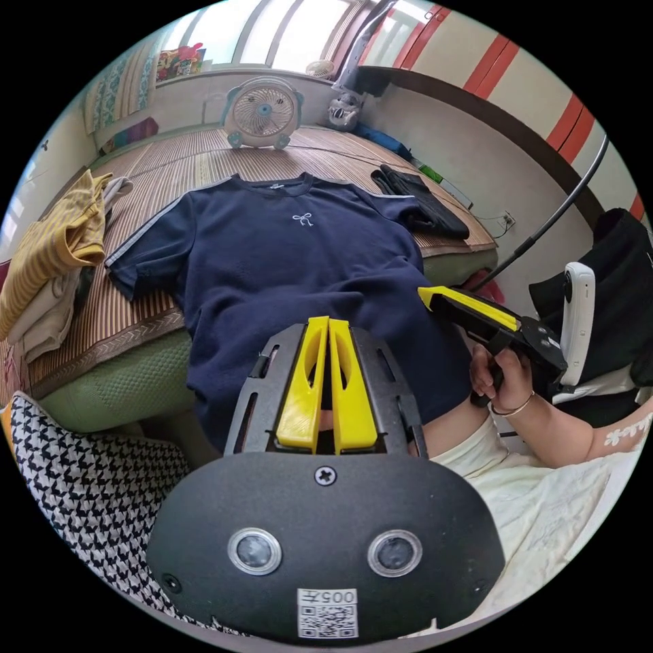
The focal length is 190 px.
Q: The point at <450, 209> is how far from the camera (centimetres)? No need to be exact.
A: 90 centimetres
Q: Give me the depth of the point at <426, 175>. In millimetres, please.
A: 1229 millimetres
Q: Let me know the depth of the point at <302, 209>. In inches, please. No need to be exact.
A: 18 inches
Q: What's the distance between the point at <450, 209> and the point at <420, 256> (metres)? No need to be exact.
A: 0.82 metres
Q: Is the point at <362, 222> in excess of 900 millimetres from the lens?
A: no
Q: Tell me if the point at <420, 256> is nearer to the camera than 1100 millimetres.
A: yes
